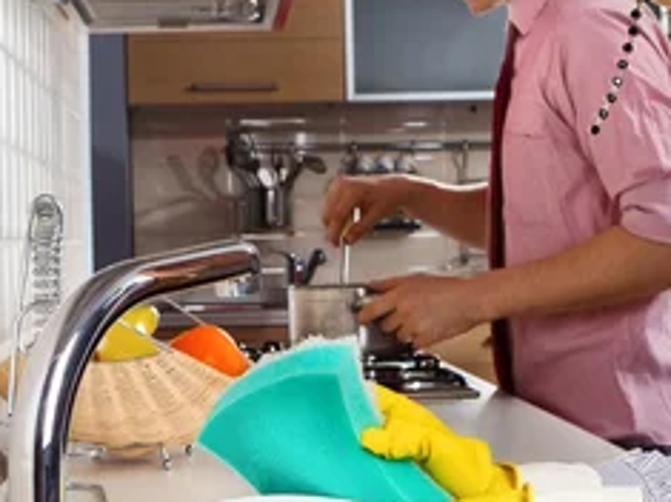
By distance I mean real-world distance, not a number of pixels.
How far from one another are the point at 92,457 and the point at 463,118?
10.4 feet

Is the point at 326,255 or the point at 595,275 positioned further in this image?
the point at 326,255

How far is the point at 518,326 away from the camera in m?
2.24

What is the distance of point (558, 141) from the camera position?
84.7 inches

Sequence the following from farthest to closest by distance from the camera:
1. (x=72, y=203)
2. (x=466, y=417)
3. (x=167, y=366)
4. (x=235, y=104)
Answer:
(x=235, y=104) → (x=72, y=203) → (x=466, y=417) → (x=167, y=366)

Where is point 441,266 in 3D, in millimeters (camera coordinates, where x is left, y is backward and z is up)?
(-325, -4481, -48)

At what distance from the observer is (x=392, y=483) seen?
3.76 feet

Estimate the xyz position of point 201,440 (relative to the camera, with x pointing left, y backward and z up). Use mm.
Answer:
(110, -1173, -155)

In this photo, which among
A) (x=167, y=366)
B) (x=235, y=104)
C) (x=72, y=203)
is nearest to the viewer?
(x=167, y=366)

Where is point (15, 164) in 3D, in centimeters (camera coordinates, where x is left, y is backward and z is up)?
(44, -194, 12)

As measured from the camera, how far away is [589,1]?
7.00 ft

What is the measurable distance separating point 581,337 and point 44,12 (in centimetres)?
99

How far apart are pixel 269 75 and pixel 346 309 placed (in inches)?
81.0

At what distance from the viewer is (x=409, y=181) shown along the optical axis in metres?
2.86

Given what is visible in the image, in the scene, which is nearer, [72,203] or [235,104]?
[72,203]

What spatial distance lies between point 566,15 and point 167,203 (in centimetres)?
258

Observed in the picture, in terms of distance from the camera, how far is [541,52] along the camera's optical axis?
2.15m

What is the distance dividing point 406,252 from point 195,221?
68 cm

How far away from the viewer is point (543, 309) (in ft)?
6.83

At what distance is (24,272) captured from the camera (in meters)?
1.91

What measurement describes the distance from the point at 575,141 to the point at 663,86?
151 millimetres

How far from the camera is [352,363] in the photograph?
1094 mm

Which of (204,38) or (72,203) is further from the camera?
(204,38)
